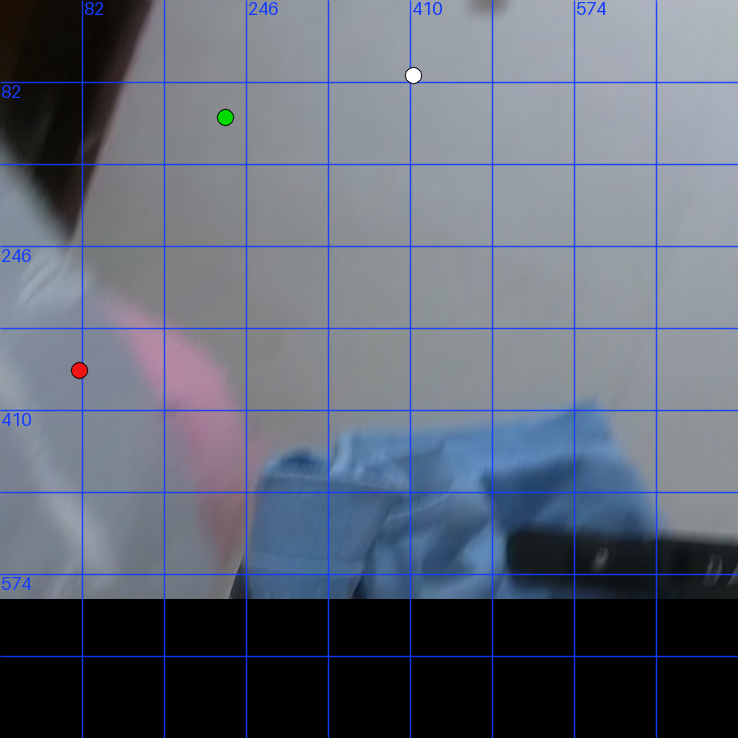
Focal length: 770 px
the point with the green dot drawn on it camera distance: 141.4 centimetres
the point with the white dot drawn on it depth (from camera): 124.6 centimetres
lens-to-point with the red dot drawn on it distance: 33.1 centimetres
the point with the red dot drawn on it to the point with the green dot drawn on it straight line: 115.5 centimetres
